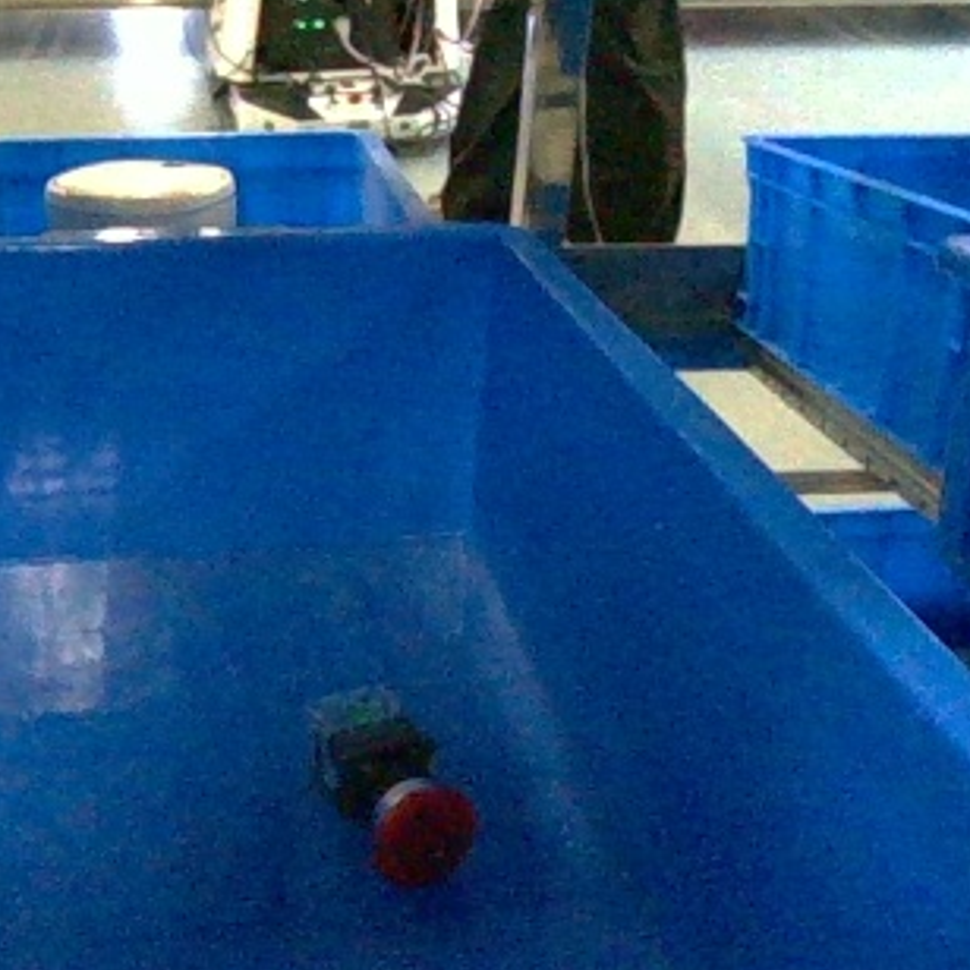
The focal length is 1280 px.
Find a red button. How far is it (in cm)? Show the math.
Position in the image: (414, 833)
Edges: (425, 779), (425, 886)
Apparent span = 886 - 779 = 107 px
Real span ≈ 3.7 cm
Distance from the camera = focal length * real span / apparent span = 1280 * 3.7 / 107 = 44.3 cm
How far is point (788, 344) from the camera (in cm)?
100.3
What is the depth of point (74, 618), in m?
0.600
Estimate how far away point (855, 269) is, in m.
0.877
